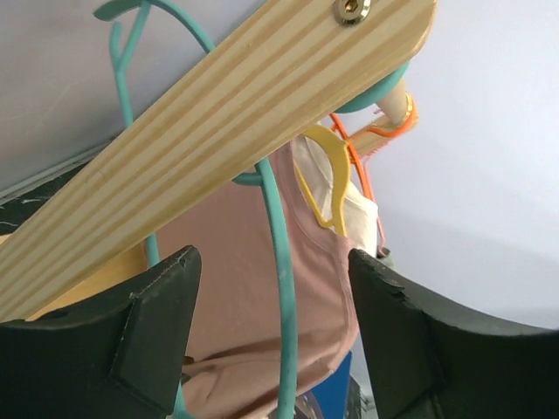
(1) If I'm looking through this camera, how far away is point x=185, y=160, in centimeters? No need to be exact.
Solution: The distance from the camera to point x=185, y=160 is 15 cm.
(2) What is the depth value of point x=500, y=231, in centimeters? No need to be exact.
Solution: Point x=500, y=231 lies at roughly 85 cm from the camera.
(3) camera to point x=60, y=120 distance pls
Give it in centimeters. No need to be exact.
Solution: The camera sees point x=60, y=120 at a depth of 48 cm.
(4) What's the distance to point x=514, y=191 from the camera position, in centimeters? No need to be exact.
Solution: The z-distance from the camera to point x=514, y=191 is 80 cm.
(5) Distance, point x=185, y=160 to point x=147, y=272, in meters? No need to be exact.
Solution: The distance from point x=185, y=160 to point x=147, y=272 is 0.06 m.
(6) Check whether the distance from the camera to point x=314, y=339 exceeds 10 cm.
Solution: Yep.
